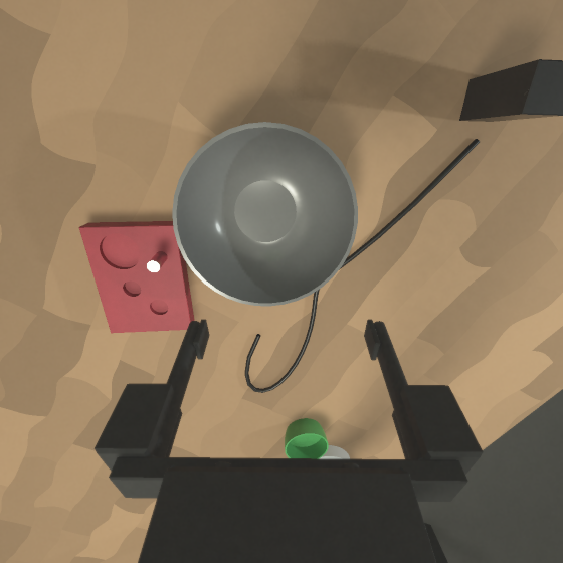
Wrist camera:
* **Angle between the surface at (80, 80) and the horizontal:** 0°
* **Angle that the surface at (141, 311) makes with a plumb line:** 90°
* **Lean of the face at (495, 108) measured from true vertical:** 0°
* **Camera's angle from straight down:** 26°
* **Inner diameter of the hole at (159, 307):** 18 millimetres
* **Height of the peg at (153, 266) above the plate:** 25 millimetres
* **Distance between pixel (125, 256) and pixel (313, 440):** 344 millimetres
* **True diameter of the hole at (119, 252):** 35 millimetres
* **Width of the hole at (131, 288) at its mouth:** 17 millimetres
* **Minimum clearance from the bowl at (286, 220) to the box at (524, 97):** 116 millimetres
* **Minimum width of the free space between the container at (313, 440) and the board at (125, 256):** 200 millimetres
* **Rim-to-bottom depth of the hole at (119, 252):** 5 millimetres
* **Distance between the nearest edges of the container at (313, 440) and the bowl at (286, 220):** 213 millimetres
